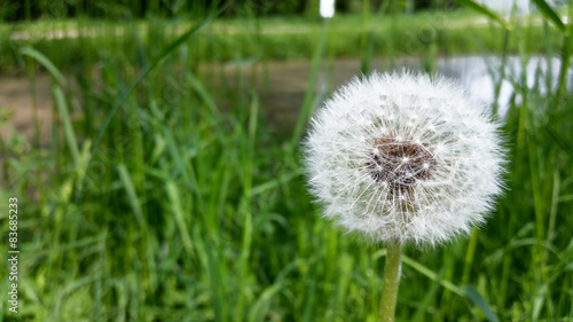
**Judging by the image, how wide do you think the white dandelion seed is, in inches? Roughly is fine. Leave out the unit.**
2

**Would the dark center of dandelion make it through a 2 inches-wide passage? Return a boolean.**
True

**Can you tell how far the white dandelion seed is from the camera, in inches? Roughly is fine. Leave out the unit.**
8

